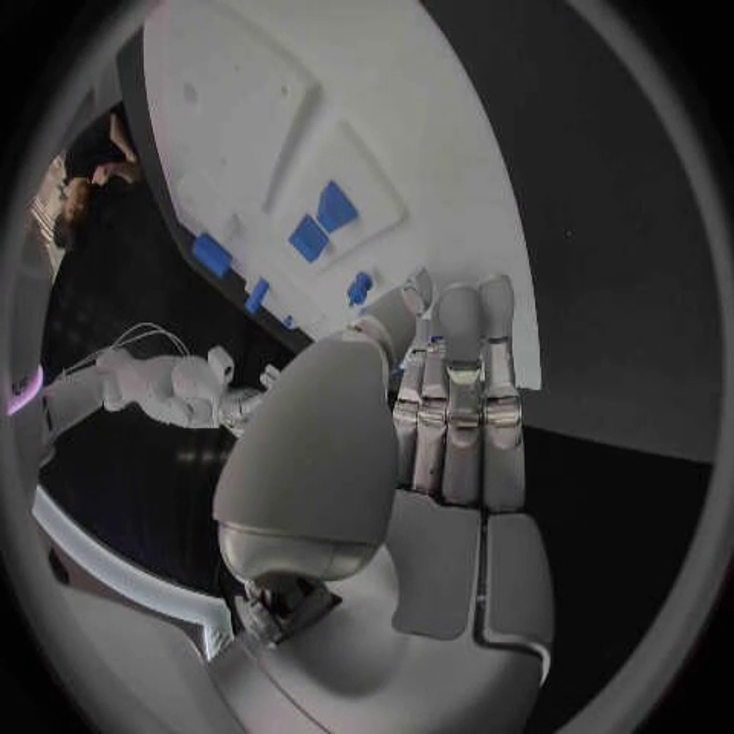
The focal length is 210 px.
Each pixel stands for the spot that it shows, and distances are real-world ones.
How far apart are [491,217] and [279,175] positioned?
0.424 feet

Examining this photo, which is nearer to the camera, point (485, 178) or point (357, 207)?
point (485, 178)

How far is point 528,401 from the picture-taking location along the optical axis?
22.5 cm

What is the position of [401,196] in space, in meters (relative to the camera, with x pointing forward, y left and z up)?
(0.095, -0.016, 0.072)

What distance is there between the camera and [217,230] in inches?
8.12

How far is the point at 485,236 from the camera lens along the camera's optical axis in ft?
0.296

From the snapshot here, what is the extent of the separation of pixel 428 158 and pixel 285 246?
0.150 metres

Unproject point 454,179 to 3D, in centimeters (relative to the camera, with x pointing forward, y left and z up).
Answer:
(7.5, -3.8, 6.8)

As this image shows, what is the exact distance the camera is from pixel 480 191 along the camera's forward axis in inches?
2.89

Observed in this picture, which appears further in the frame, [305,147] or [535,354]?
[535,354]

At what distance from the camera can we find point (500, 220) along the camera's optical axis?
79mm

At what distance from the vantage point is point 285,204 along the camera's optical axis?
4.96 inches

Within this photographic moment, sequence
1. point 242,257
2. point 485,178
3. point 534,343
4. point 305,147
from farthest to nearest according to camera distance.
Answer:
point 242,257 → point 534,343 → point 305,147 → point 485,178

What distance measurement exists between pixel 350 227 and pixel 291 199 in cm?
4.6

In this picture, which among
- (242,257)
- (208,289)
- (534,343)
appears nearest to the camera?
(534,343)

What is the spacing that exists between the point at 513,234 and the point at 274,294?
288mm

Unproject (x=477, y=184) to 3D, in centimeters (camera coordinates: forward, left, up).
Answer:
(7.1, -4.7, 6.5)

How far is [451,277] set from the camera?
0.125m

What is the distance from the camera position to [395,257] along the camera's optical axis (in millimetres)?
134

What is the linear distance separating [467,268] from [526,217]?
0.157ft

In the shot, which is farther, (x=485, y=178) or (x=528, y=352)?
(x=528, y=352)

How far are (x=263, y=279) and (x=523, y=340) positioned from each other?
11.00 inches

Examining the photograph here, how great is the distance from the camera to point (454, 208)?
87 mm
